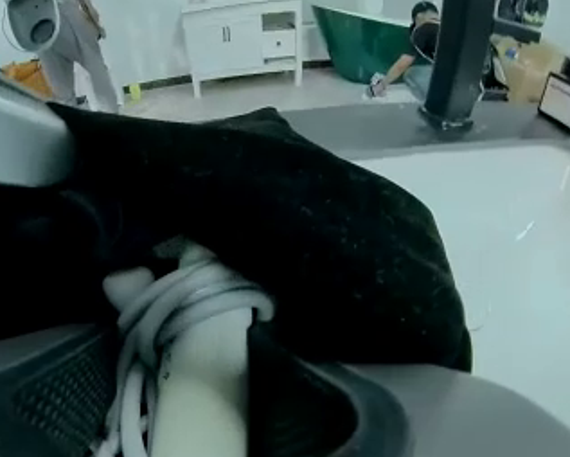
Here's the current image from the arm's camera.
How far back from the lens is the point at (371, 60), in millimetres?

About 2155 millimetres

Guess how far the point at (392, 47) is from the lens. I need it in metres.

About 2.066 metres

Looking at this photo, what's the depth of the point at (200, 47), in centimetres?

About 181.8 centimetres

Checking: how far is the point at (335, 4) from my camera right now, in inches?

About 89.6 inches

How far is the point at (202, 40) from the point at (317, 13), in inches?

About 40.4 inches

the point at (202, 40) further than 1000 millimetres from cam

Yes

